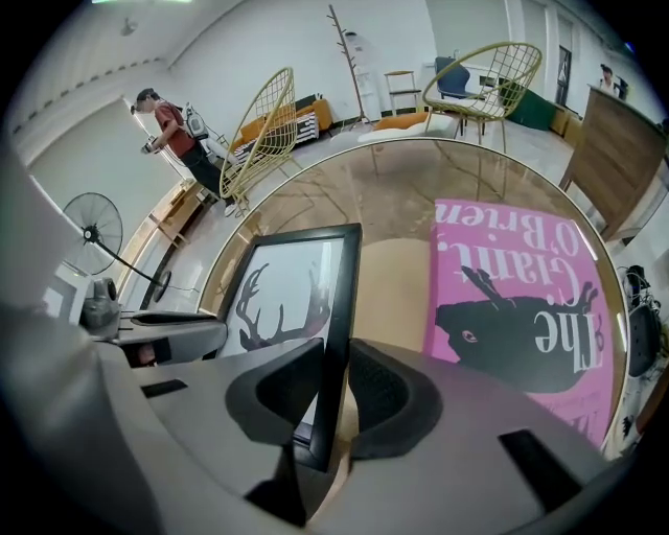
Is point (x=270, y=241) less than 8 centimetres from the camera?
no
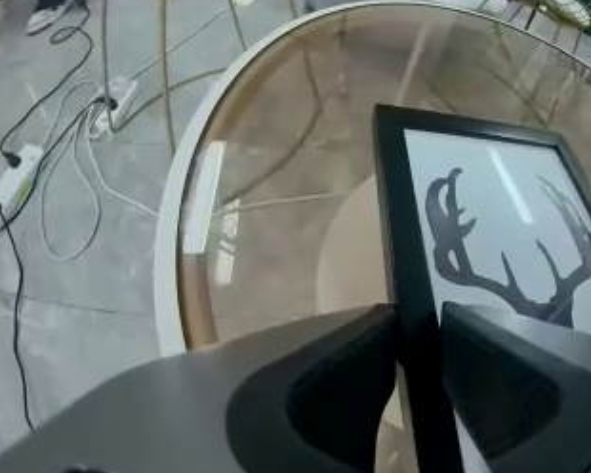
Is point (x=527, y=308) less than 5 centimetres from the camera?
no
